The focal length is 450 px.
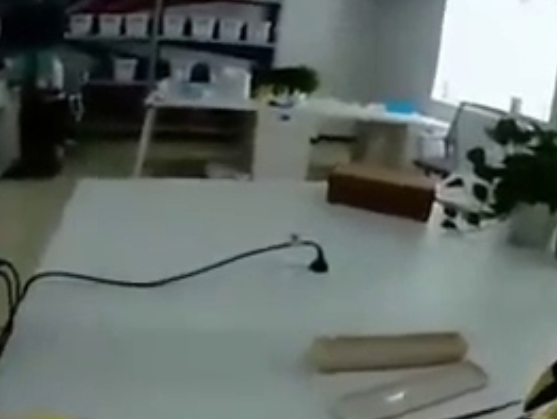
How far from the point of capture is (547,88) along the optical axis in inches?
119.00

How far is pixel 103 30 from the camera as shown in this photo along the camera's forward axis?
17.605 feet

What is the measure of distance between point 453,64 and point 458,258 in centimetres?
395.8

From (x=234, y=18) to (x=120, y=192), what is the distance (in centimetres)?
508.7

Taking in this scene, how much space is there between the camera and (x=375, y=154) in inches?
157.40

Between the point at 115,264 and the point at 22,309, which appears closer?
the point at 22,309

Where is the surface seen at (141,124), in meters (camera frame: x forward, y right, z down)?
(5.752, -1.844, -1.131)

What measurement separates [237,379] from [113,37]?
5882mm

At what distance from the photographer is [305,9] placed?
575.0 cm

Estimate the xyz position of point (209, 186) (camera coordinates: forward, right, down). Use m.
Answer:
(1.309, -0.204, -0.069)

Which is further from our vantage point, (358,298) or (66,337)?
(358,298)

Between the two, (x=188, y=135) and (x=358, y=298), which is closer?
(x=358, y=298)

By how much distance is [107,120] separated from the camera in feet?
18.679

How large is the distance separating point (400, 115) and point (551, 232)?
3019 millimetres

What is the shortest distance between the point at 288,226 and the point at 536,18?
3365 millimetres

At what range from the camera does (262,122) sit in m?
3.250

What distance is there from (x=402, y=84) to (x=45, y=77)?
4.095m

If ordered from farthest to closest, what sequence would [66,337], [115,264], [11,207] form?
[11,207] > [115,264] > [66,337]

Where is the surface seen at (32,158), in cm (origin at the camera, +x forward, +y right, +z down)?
(409.2, -251.9, -52.6)

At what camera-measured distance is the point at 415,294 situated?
80.1cm

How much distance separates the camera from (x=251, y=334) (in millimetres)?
650

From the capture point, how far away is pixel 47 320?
0.615 m

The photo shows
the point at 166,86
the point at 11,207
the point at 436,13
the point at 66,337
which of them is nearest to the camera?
the point at 66,337
